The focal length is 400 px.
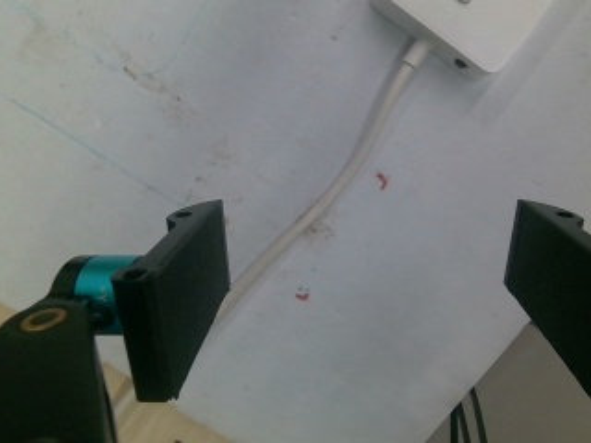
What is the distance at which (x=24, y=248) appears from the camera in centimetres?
29.8

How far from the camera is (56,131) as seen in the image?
277mm

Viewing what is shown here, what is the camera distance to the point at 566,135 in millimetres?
242

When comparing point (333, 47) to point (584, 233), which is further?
point (333, 47)

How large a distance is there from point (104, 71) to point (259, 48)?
0.328ft

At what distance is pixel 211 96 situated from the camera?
0.857ft

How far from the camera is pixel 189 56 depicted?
25.7cm

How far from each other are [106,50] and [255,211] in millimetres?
137

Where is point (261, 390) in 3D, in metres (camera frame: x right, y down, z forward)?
(-0.025, 0.127, 0.304)

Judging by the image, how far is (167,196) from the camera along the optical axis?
279 millimetres

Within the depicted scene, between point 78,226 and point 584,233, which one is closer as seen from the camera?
point 584,233

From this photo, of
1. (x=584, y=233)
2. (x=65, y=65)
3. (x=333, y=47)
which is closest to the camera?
(x=584, y=233)

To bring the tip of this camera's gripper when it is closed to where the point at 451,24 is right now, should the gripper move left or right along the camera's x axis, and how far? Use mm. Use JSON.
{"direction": "right", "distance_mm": 64}

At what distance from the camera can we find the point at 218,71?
10.13 inches

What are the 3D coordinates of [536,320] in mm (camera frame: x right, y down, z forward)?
(59, 24, 94)

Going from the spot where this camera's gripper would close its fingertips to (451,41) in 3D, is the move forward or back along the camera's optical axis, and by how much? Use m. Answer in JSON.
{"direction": "forward", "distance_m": 0.099}

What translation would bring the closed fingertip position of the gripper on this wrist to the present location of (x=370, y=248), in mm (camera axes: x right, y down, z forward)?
(31, 11, 159)

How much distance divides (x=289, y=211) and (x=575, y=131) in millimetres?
193

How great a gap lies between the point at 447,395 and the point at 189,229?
274mm

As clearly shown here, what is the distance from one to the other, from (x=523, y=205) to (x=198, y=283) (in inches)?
3.41

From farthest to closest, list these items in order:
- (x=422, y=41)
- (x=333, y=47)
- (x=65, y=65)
1. (x=65, y=65)
2. (x=333, y=47)
3. (x=422, y=41)

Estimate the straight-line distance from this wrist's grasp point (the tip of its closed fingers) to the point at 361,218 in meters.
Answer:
0.158

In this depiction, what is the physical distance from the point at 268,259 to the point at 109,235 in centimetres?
11.1

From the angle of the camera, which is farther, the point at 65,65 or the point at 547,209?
the point at 65,65

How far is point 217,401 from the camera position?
0.310 m

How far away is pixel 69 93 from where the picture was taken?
10.65 inches

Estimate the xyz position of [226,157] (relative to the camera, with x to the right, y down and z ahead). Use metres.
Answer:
(-0.045, -0.042, 0.269)
